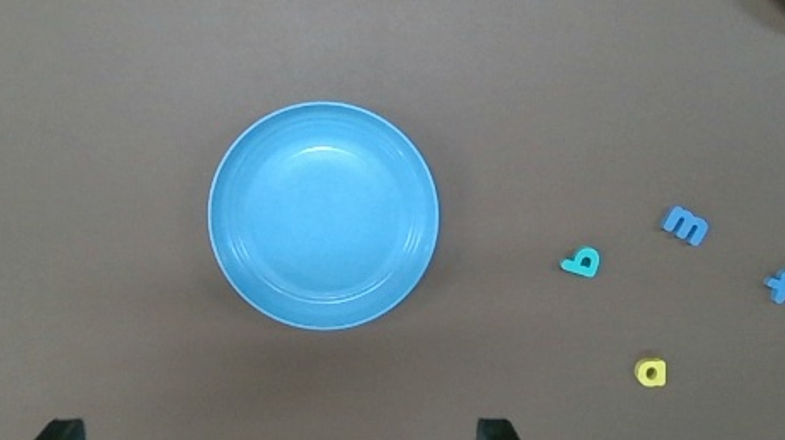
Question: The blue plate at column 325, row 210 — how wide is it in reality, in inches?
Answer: Something like 7.7 inches.

